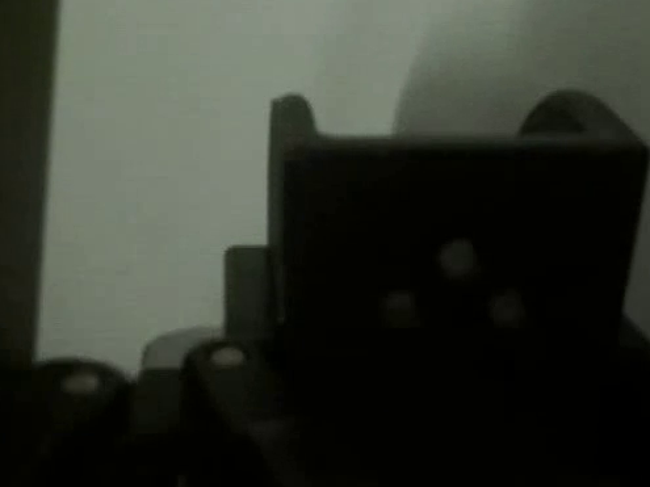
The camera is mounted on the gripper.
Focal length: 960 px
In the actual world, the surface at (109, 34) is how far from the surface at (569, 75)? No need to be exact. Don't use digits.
ten centimetres
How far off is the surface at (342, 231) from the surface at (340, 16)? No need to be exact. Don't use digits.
eight centimetres
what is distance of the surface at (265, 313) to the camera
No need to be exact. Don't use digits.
fourteen centimetres
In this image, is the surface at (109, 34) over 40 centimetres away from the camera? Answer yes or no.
no
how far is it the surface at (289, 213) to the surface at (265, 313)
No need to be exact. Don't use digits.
two centimetres
